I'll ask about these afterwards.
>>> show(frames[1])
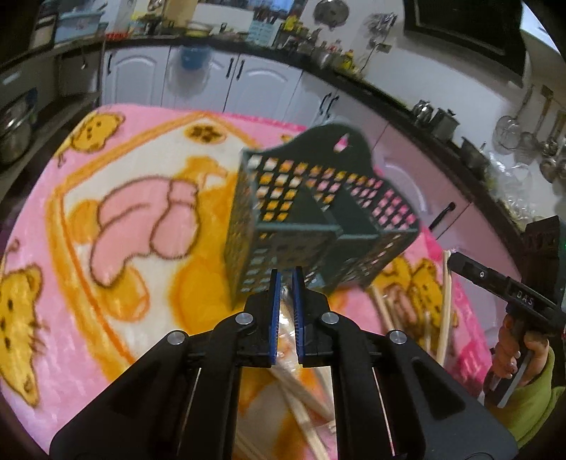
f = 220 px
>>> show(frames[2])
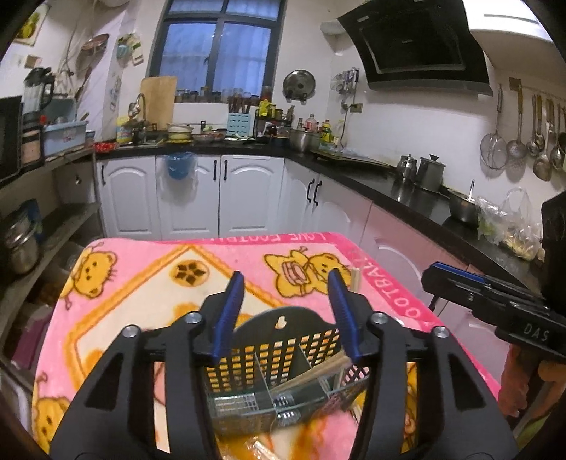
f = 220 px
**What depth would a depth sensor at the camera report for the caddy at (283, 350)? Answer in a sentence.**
The caddy at (283, 350) sits about 20.7 centimeters away.

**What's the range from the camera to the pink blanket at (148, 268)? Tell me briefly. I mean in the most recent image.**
Somewhere near 41.8 centimeters.

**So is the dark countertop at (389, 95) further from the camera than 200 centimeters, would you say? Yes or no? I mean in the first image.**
no

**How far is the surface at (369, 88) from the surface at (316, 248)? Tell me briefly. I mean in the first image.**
About 101.6 centimeters.

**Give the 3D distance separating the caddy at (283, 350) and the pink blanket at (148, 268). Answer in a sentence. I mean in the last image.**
I'd say 37.2 centimeters.

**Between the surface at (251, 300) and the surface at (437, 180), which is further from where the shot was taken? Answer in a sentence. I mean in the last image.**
The surface at (437, 180) is deeper.

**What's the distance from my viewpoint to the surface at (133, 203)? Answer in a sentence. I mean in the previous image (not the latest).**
That's 22.7 centimeters.

